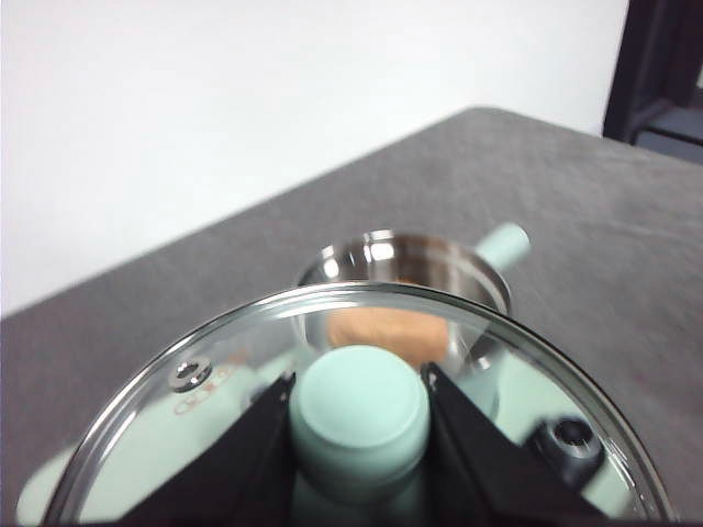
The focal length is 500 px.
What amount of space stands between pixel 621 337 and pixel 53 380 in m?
0.566

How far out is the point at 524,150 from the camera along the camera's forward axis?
0.847 meters

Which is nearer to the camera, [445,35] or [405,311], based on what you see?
[405,311]

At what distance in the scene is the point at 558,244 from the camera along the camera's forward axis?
0.636 m

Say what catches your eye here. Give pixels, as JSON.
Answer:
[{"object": "lid", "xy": [364, 329]}]

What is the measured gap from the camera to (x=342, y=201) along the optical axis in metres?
0.741

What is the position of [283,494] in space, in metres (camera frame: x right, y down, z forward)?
(-0.015, 0.045, 0.097)

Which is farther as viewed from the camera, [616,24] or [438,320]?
[616,24]

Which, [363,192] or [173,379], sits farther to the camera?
[363,192]

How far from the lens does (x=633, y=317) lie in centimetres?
52.7

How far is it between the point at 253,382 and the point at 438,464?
9.0 cm

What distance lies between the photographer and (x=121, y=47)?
0.542 m

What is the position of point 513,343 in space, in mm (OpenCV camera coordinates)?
(54, 28, 174)

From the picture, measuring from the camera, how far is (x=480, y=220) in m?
0.688

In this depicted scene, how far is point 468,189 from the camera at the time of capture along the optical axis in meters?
0.754

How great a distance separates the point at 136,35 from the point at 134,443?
0.533 m

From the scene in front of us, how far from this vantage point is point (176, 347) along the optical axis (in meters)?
0.167
